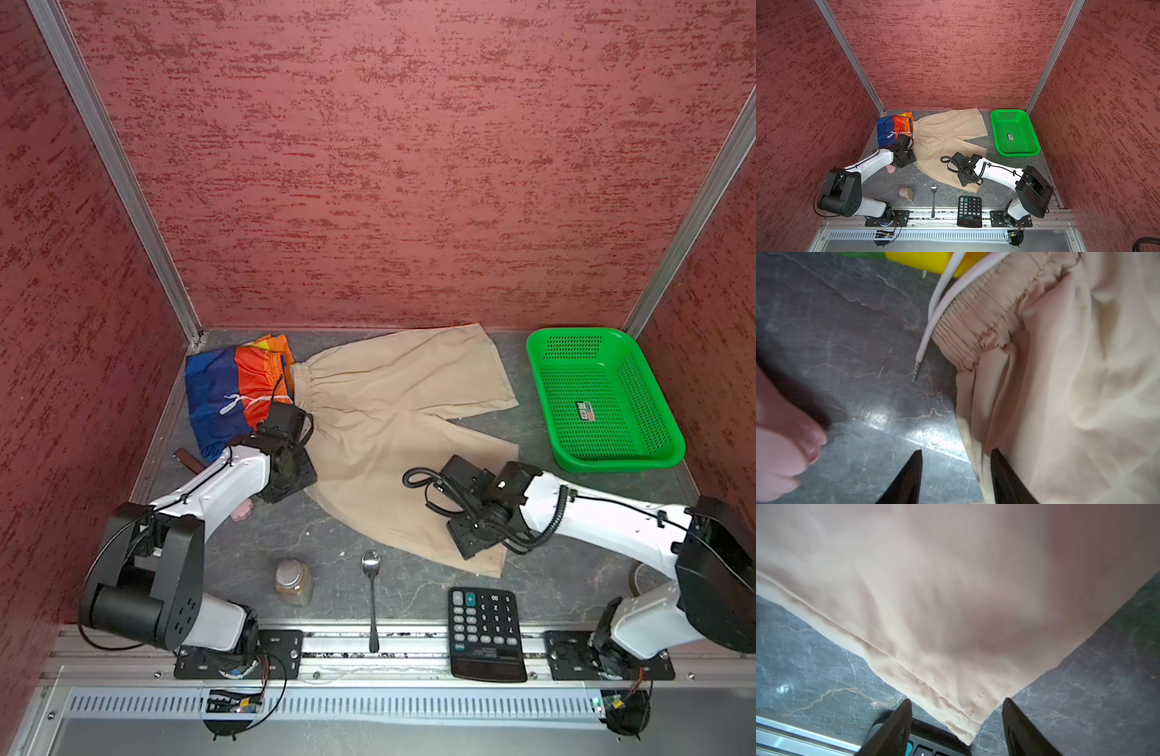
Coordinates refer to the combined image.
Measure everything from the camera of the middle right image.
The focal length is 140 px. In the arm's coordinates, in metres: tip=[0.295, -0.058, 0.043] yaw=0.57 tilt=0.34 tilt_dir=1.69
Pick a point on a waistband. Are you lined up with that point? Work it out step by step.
Waistband: at (976, 323)
Going straight down, the gripper lands at: (949, 429)
Gap right in the image ≈ 0.016 m
Gap up in the image ≈ 0.082 m
Image right, in the arm's axes = (cos(yaw), sin(yaw)) = (cos(0.57), sin(0.57)) = (0.842, 0.540)
Image up, in the arm's axes = (-sin(yaw), cos(yaw)) = (-0.540, 0.842)
Move = gap right × image right + gap up × image up = 0.016 × (0.842, 0.540) + 0.082 × (-0.540, 0.842) = (-0.031, 0.078) m
Goal = tip + move = (0.295, -0.058) + (-0.031, 0.078) = (0.264, 0.020) m
Length of the move = √((-0.031)² + 0.078²) = 0.084 m
Lined up (within 0.02 m)? 0.084 ≥ 0.02, so no
